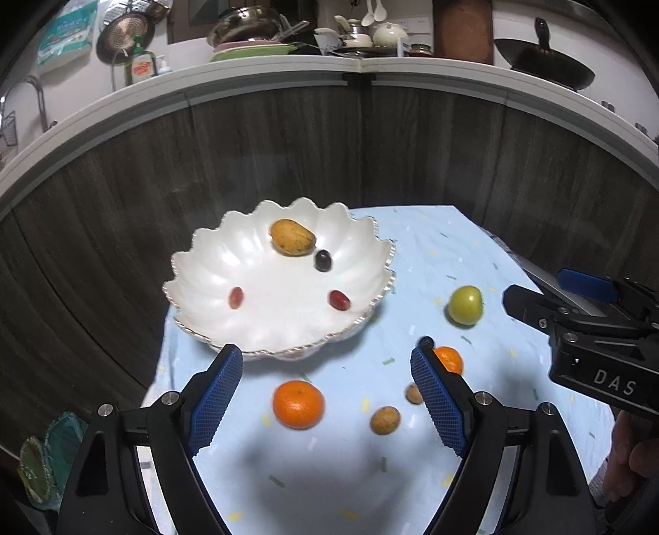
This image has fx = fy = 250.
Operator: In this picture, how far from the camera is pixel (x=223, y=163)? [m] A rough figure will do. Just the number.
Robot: 0.43
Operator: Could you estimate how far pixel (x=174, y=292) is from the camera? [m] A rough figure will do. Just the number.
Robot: 0.26
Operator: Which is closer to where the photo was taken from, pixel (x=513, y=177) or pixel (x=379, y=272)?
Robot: pixel (x=379, y=272)
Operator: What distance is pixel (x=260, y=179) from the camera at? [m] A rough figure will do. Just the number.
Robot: 0.51
